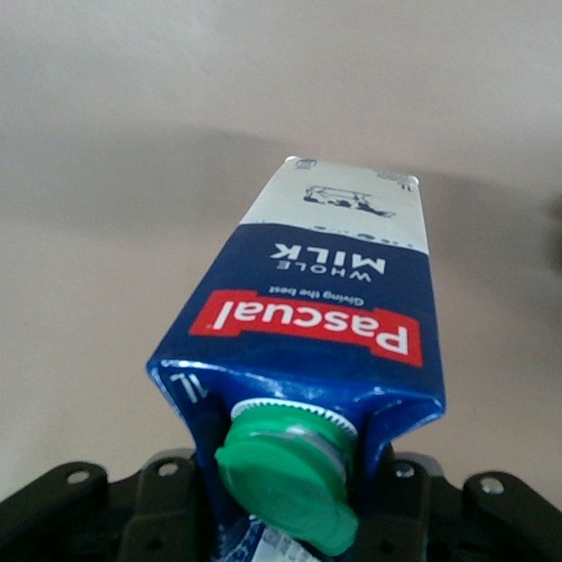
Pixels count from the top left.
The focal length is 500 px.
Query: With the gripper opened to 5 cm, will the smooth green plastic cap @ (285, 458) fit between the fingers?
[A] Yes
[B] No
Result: A
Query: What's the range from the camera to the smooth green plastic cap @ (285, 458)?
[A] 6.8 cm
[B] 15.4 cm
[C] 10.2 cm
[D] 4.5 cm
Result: C
